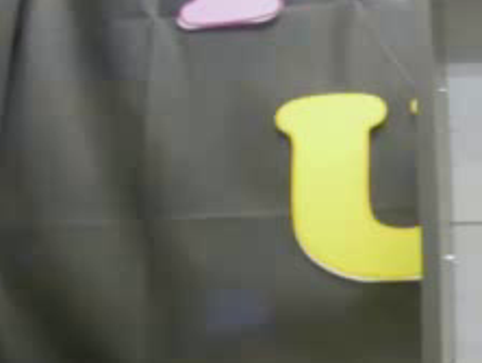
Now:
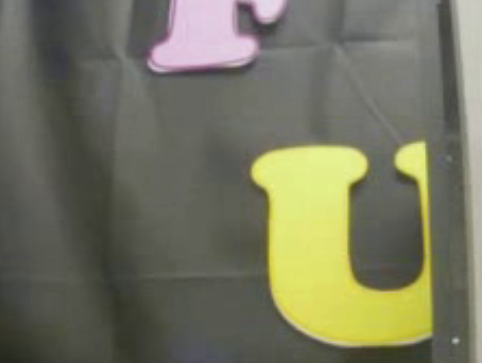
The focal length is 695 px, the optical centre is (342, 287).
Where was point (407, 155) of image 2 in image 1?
[416, 102]
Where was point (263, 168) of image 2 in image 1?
[287, 115]
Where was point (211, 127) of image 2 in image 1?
[238, 78]
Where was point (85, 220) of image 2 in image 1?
[120, 168]
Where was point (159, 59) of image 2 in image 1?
[187, 17]
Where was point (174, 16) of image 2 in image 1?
out of view
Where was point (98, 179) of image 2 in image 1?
[132, 129]
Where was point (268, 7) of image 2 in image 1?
out of view
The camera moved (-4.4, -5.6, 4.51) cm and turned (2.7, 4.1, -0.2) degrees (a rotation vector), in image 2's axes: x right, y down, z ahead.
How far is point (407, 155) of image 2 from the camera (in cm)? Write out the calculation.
Match in image 1: (416, 102)
Lens distortion: too large to triangulate
Estimated depth ≈ 103.9 cm
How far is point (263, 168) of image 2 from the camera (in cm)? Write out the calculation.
Match in image 1: (287, 115)
Lens distortion: too large to triangulate
Estimated depth ≈ 104.5 cm
